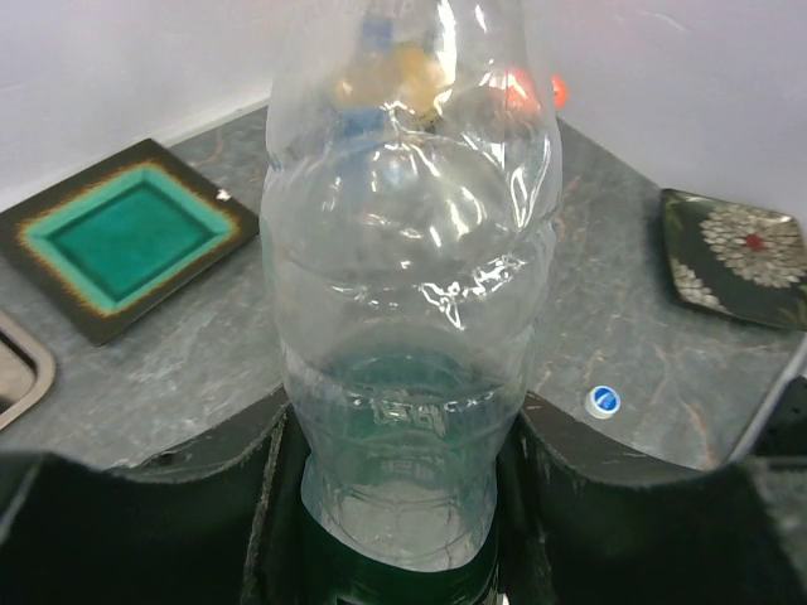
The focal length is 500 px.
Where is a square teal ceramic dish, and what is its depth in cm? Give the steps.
Location: (124, 232)
Edge pixels: (41, 286), (199, 174)
Apparent span = sqrt((199 - 41)^2 + (286 - 174)^2) = 194 px
Actual span ≈ 20.1 cm
Distance = focal length * actual span / apparent span = 500 * 20.1 / 194 = 51.8 cm
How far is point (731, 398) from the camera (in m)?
0.52
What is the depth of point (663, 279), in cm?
60.4
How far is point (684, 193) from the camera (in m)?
0.66
